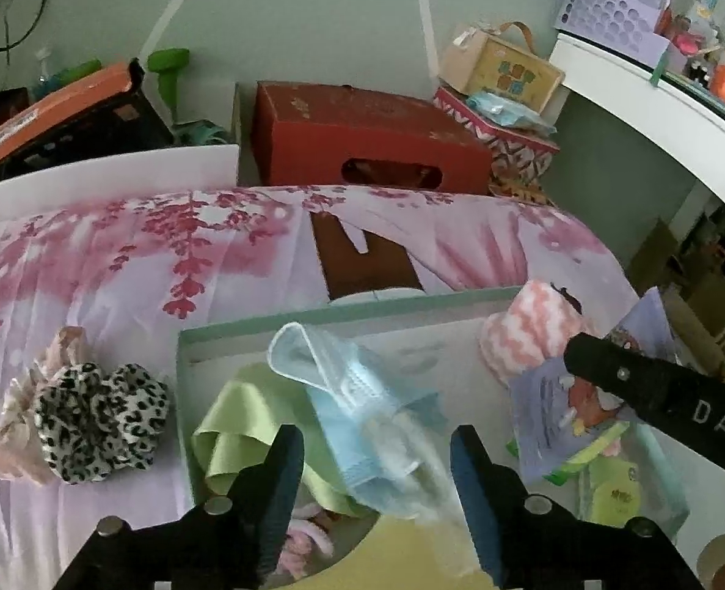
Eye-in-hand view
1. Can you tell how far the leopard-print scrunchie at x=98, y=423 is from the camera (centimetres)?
About 14.4cm.
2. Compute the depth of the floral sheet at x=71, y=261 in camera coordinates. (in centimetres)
About 24.2cm.
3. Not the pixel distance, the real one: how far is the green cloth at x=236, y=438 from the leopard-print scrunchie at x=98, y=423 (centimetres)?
My estimate is 7.4cm.
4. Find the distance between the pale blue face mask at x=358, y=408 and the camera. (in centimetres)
14.6cm from the camera.
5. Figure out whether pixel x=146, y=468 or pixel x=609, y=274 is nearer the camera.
Going with pixel x=146, y=468.
